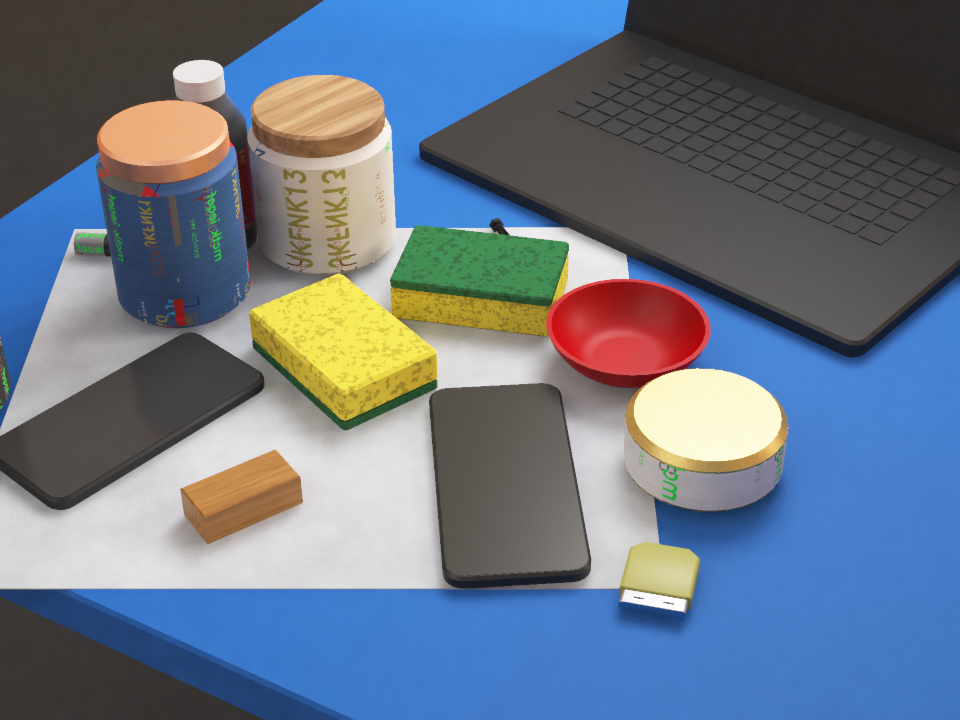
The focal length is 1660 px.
range to the phone at pixel x=125, y=419 (inches) = 36
depth to the sponge at pixel x=479, y=279 (inches) = 39
the laptop at pixel x=750, y=154 distance from viewpoint (inches) = 44
